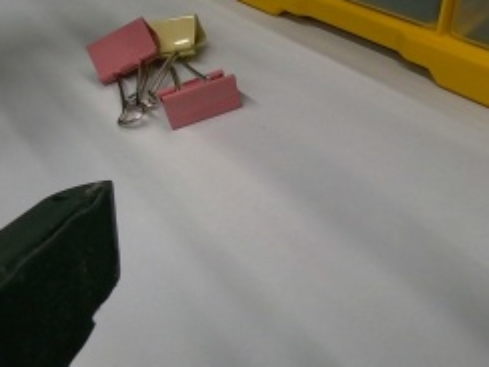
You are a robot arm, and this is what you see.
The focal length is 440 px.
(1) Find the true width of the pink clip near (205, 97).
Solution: I'd say 0.023m.
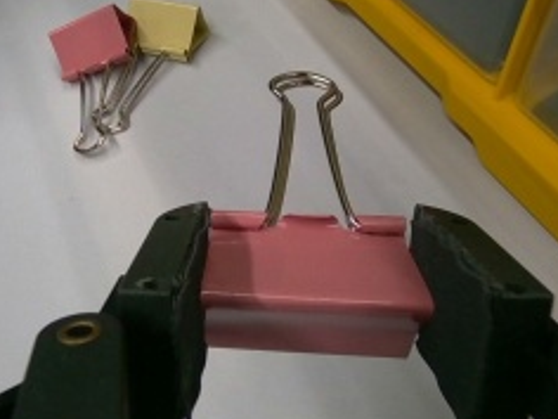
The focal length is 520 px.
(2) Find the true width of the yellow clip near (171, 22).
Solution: I'd say 0.025m.
